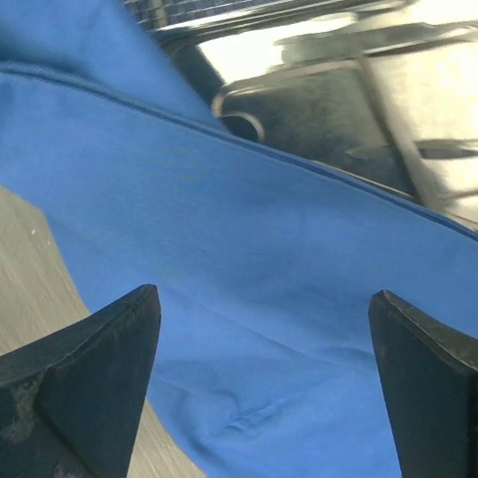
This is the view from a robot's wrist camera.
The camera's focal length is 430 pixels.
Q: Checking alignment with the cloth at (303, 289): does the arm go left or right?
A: Right, as far as I can tell.
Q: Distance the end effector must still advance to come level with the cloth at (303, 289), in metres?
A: It's 0.044 metres.
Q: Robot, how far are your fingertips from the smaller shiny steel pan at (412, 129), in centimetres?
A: My estimate: 16.6 centimetres.
